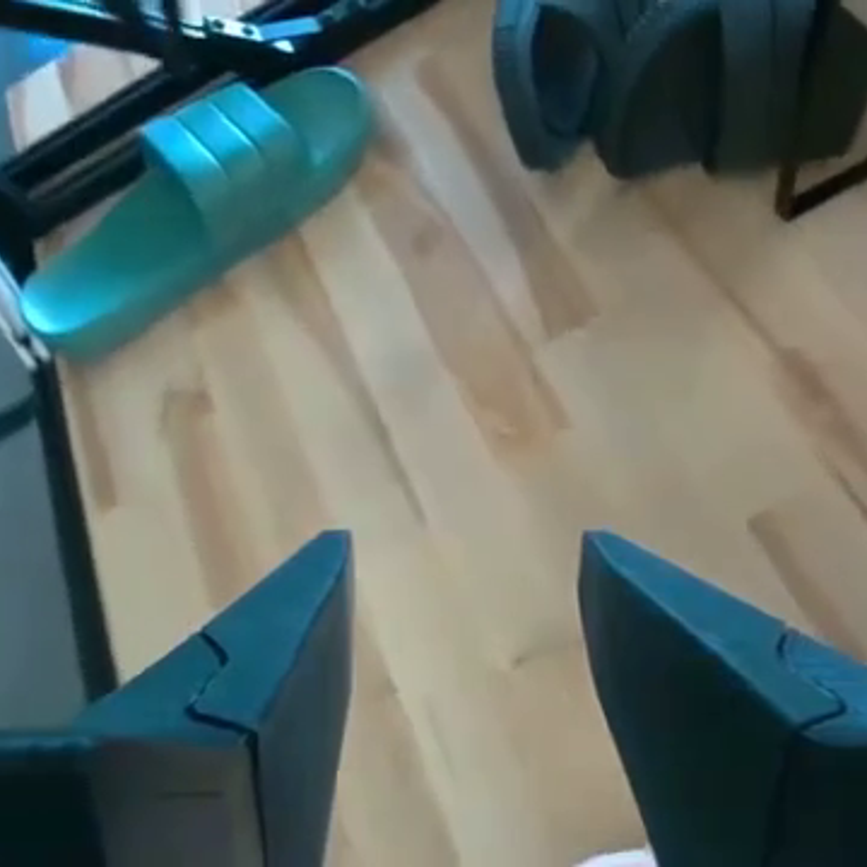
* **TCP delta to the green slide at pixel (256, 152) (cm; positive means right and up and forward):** [-10.3, 5.0, 39.5]
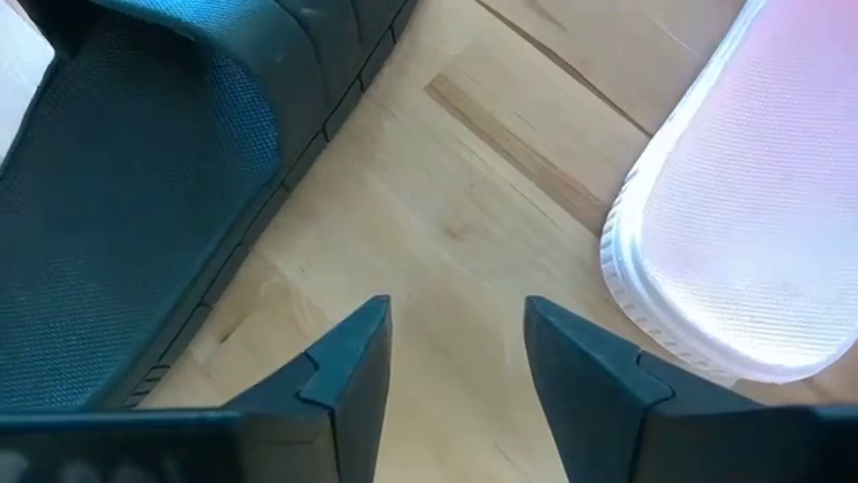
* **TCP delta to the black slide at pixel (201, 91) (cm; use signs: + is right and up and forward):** [-8.6, 5.2, 5.6]
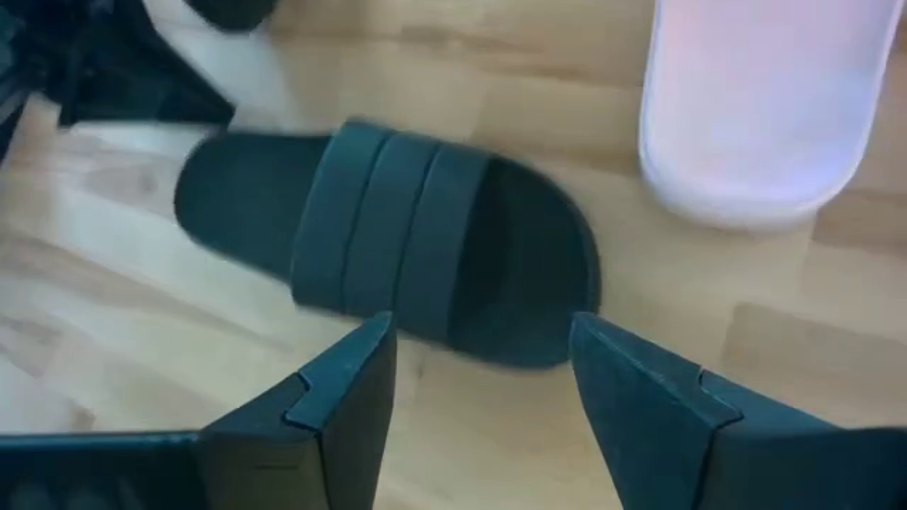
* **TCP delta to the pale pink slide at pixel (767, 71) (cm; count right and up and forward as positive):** [11.4, 6.1, 9.9]
